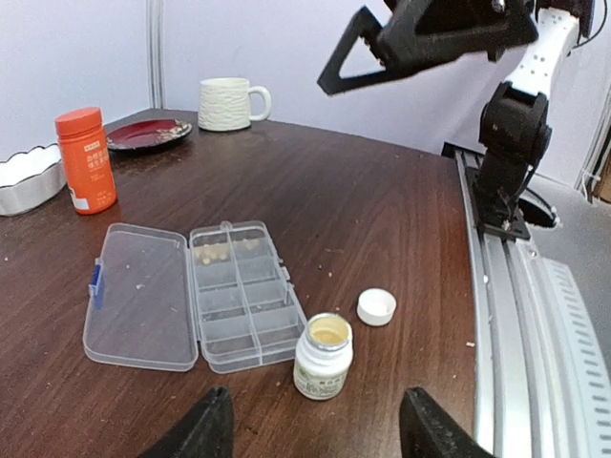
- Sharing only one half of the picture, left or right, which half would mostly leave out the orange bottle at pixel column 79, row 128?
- Right.
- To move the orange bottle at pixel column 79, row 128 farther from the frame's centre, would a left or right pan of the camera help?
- Right.
